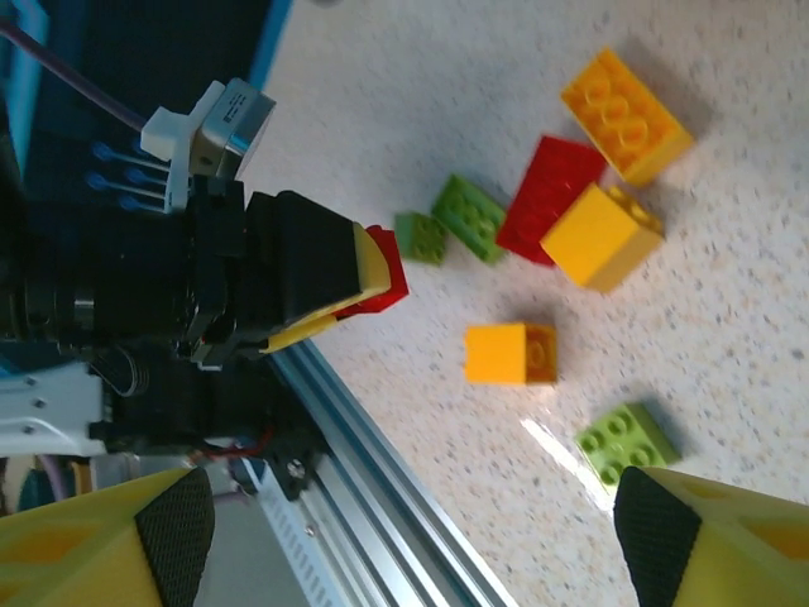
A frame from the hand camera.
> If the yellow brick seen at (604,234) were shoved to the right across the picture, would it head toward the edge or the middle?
The edge
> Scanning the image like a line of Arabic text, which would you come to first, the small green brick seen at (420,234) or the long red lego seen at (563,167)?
The long red lego
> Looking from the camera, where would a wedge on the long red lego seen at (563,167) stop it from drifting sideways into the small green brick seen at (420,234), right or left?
Left
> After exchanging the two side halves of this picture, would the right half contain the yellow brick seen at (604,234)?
No
